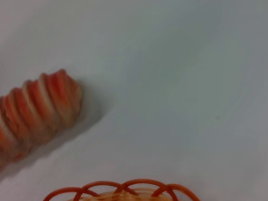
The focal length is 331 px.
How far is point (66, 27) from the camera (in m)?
0.40
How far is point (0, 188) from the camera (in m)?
0.32
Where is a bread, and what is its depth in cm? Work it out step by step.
Position in the image: (23, 121)
Opposite edges: (6, 95), (37, 147)
Span in pixels = sqrt((37 - 6)^2 + (147 - 95)^2) = 61 px
Physical span: about 5.8 cm
Depth = focal length * physical span / span in pixels = 331 * 5.8 / 61 = 31.5 cm
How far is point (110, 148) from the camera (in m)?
0.31
